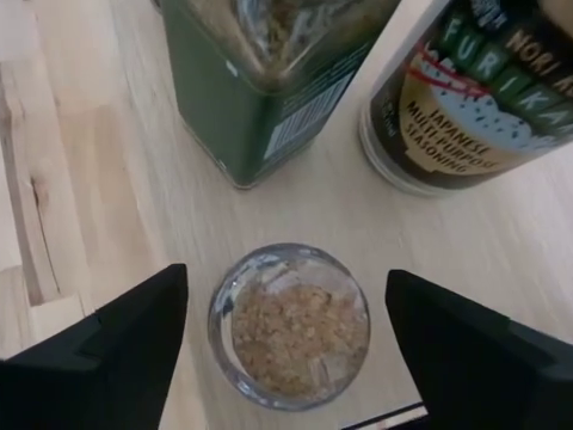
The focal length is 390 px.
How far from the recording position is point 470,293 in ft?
0.520

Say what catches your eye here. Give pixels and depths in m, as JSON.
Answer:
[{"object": "tan-powder jar", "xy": [288, 325], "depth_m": 0.084}, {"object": "dark-labelled jar", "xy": [479, 84], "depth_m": 0.099}]

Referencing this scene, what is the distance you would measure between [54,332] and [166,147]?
190 mm

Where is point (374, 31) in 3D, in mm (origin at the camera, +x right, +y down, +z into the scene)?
(19, -41, 89)

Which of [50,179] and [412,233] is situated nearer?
[412,233]

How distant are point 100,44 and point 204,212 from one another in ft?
0.813

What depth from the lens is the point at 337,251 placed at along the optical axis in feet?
0.498

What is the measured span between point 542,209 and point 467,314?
0.121 m

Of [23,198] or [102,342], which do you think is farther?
[23,198]

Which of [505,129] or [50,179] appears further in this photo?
[50,179]

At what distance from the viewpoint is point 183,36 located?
90 millimetres

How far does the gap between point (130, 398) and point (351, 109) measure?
0.139m

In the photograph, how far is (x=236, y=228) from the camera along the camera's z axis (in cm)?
14.6

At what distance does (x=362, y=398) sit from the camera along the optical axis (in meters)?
0.141

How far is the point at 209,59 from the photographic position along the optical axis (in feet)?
0.285

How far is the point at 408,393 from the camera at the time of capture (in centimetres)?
14.4

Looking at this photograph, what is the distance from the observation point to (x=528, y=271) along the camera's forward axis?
16.5 centimetres

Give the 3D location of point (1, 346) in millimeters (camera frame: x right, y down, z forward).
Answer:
(-195, 90, 246)
